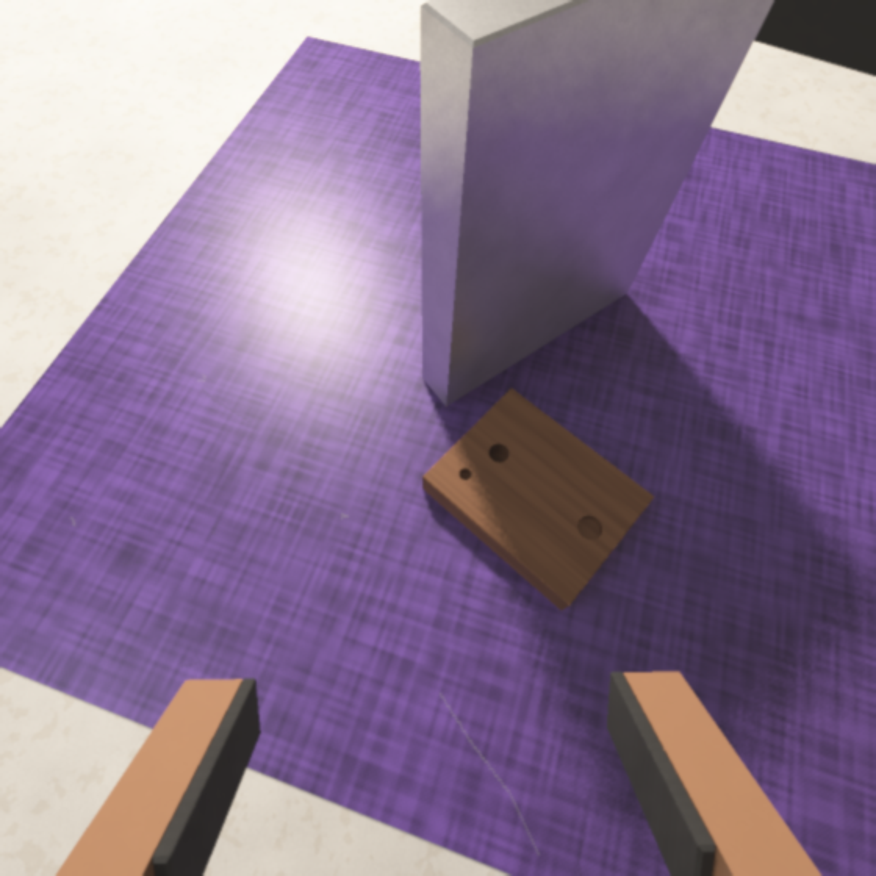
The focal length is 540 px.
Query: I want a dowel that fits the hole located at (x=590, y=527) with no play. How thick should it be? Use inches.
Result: 0.4
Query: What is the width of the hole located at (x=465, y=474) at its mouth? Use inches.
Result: 0.2
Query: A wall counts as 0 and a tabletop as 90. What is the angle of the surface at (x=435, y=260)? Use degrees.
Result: 0
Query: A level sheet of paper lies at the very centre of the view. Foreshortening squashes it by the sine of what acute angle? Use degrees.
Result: 64
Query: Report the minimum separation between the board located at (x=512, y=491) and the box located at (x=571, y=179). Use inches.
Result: 0.5
